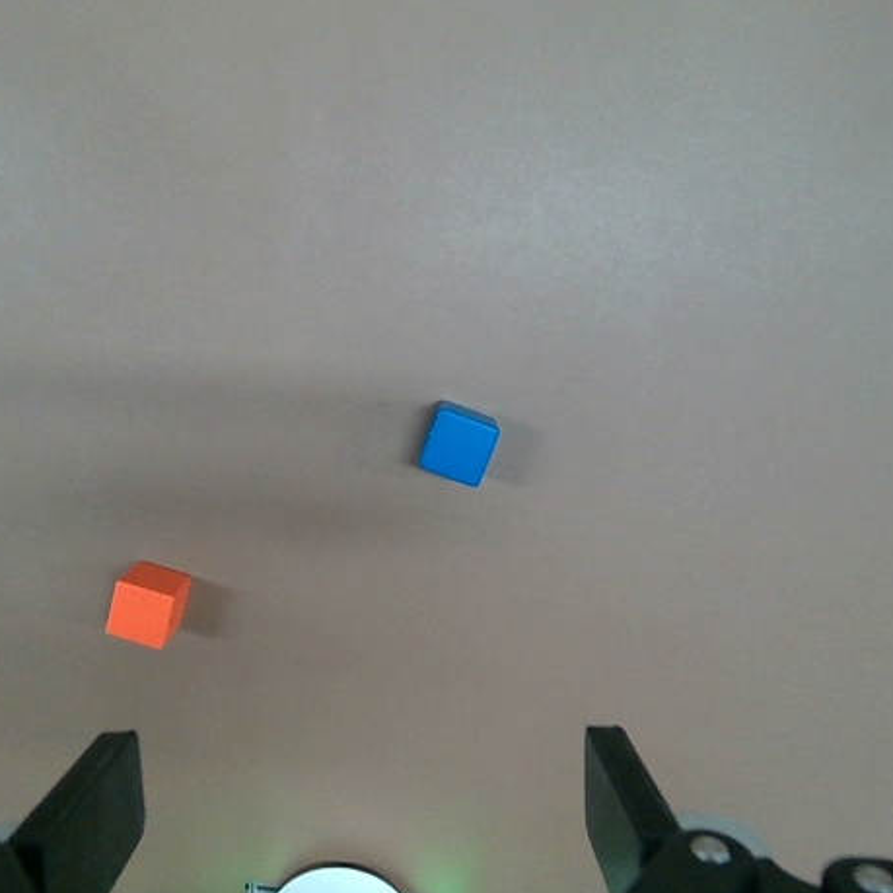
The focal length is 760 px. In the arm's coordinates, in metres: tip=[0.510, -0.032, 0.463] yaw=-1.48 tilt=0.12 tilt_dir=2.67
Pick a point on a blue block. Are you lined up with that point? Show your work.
Blue block: pixel (460, 444)
Spot straight below the gripper: (431, 415)
Gap right in the image ≈ 0.024 m
Gap up in the image ≈ -0.015 m
Image right, in the arm's axes = (cos(yaw), sin(yaw)) = (cos(-1.48), sin(-1.48)) = (0.091, -0.996)
Image up, in the arm's axes = (-sin(yaw), cos(yaw)) = (0.996, 0.091)
Move = gap right · image right + gap up · image up = 0.024 · (0.091, -0.996) + (-0.015) · (0.996, 0.091) = (-0.013, -0.025) m
Target = tip + move = (0.510, -0.032) + (-0.013, -0.025) = (0.497, -0.057) m
Length of the move = √((-0.013)² + (-0.025)²) = 0.028 m
Lined up (within 0.02 m)? 0.028 ≥ 0.02, so no
